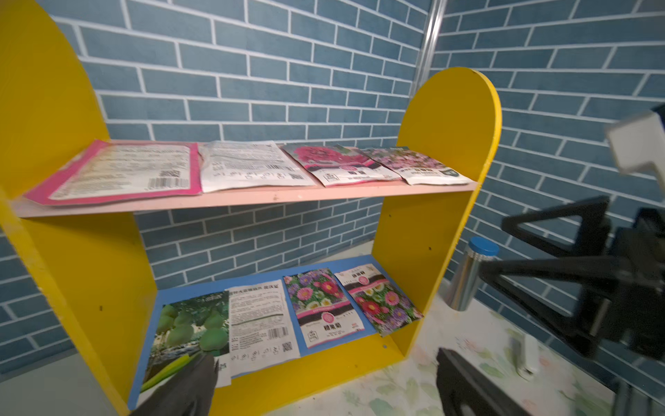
Find the white printed packet @ 239,163 in the image. Is the mixed-flower packet @ 421,169 to the right or left of it?
Answer:
right
From the camera's point of view, does the flower packet @ 329,318 need to move closer or farther to get to the white printed packet @ 239,163?
Answer:
closer
For grasp planning: is the width of the flower packet @ 329,318 less than 200 mm? Answer yes or no.
Answer:
Yes
To place the white printed packet @ 239,163 at the flower packet @ 329,318, would a person move it down or up in the picture?
Answer:
down
Toward the flower packet @ 329,318, does the mixed-flower packet @ 421,169 need to move up or down in the image?
Answer:
down
